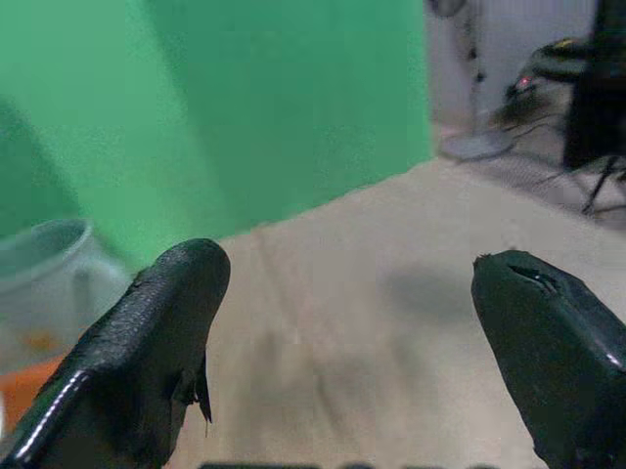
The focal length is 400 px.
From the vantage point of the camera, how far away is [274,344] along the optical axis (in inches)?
10.24

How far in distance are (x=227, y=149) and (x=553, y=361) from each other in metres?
0.318

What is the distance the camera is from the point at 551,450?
71 mm

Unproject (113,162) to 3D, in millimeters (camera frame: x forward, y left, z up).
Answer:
(325, 166, 60)

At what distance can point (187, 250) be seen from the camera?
88mm

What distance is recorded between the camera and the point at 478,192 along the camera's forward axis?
0.348 metres

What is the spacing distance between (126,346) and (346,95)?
0.338 m

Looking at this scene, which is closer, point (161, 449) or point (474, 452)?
point (161, 449)

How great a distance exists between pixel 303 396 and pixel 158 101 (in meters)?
0.248

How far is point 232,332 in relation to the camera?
0.916ft

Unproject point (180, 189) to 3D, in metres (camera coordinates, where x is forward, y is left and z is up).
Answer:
(0.351, 0.120, 0.041)

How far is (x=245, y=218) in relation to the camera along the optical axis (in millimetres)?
382

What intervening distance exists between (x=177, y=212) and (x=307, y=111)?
0.485ft

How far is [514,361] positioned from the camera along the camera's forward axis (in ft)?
0.270

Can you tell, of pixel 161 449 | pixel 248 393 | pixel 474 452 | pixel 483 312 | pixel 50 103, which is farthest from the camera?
pixel 50 103

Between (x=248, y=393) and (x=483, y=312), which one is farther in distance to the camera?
(x=248, y=393)

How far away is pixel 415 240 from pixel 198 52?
22.5 cm

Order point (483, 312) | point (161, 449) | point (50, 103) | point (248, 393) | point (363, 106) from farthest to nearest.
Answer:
point (363, 106), point (50, 103), point (248, 393), point (483, 312), point (161, 449)

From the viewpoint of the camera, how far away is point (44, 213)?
0.324 metres

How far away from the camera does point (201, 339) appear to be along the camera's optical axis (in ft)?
0.267

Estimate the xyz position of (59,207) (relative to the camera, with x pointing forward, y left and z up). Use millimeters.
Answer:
(325, 212, 23)

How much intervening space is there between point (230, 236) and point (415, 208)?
176mm

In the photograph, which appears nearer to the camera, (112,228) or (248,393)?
(248,393)
